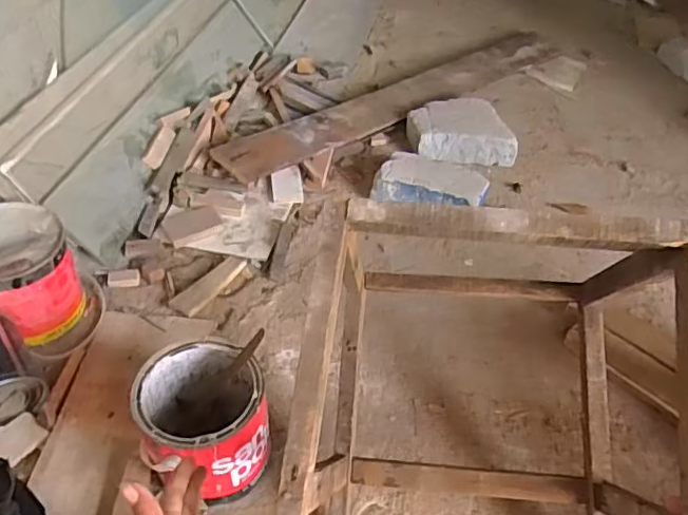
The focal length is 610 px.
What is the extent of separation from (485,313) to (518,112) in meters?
0.629

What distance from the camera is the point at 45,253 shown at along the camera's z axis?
33.72 inches

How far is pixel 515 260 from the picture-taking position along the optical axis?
1.082 m

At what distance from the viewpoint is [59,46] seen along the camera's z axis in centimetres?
108.2

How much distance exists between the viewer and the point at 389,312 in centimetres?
100.1

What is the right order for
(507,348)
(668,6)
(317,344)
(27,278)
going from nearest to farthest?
(317,344)
(27,278)
(507,348)
(668,6)

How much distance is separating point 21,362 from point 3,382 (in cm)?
3.4

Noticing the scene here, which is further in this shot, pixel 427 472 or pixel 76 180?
pixel 76 180

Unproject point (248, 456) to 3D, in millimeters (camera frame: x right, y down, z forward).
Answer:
(-113, 236, 718)

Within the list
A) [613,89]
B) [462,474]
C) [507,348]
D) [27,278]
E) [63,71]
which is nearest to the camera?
[462,474]

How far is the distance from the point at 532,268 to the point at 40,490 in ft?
2.733

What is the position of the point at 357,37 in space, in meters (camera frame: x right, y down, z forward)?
(0.036, -0.605, 1.665)

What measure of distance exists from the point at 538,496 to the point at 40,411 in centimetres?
65.4

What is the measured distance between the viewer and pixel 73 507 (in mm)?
744

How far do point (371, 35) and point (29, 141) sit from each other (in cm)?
100.8

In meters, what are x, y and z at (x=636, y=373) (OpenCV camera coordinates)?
(0.435, 0.172, 0.900)

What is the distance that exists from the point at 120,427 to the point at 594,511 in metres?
0.608

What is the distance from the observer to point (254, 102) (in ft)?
4.620

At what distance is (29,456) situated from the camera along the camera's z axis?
791 mm

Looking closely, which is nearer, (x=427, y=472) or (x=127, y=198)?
(x=427, y=472)

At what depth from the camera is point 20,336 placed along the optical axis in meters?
0.840

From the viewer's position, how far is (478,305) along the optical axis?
1.023m

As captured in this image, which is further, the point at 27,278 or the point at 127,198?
the point at 127,198
